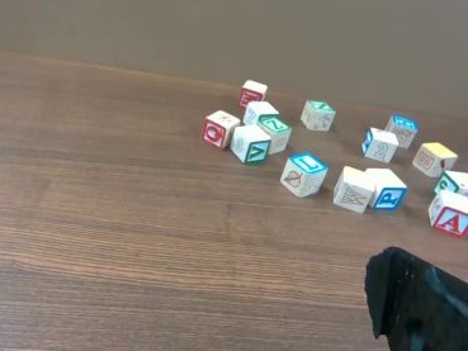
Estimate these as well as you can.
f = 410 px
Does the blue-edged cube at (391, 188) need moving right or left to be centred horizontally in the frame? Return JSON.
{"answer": "left"}

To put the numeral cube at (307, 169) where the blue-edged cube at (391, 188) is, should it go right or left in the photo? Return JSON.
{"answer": "right"}

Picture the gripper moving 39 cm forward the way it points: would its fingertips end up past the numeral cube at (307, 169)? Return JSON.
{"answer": true}

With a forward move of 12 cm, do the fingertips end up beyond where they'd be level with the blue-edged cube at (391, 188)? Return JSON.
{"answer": false}

